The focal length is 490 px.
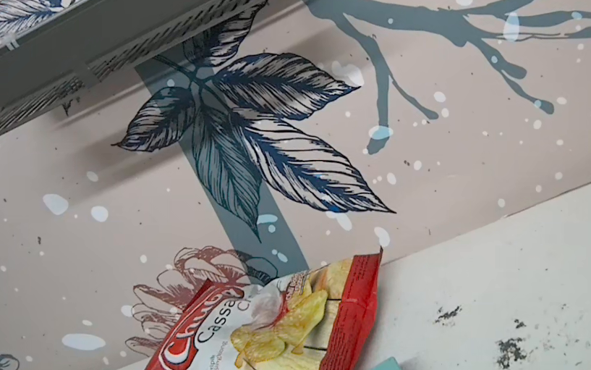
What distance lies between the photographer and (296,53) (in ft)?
2.01

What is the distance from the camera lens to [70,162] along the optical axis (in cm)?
74.2

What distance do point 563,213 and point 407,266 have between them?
0.637ft

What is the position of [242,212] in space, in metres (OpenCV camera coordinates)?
(-0.065, 0.033, 0.704)

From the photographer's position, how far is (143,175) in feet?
2.37

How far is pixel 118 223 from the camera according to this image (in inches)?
29.77

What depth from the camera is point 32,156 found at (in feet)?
2.47

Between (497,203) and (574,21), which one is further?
(497,203)

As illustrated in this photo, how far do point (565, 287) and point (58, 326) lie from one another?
2.382ft

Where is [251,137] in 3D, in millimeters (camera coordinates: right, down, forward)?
(-52, -60, 666)

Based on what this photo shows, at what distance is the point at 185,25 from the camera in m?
0.49

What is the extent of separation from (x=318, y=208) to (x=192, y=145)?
18.5 centimetres

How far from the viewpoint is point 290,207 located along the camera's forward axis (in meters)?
0.68

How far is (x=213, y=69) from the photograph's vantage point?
0.65 metres

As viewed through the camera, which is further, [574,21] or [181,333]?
[181,333]

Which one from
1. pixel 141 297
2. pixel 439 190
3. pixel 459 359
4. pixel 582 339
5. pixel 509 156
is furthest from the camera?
pixel 141 297

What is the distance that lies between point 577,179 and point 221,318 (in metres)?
0.46

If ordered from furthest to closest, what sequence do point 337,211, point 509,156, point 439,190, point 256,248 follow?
point 256,248
point 337,211
point 439,190
point 509,156

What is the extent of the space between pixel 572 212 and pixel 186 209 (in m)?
0.50

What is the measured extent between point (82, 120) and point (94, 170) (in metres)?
0.07

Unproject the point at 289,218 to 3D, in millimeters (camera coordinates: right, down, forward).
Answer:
(-2, 41, 689)

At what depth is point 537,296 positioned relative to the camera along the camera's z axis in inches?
16.61

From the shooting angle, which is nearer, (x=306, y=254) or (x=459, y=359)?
(x=459, y=359)
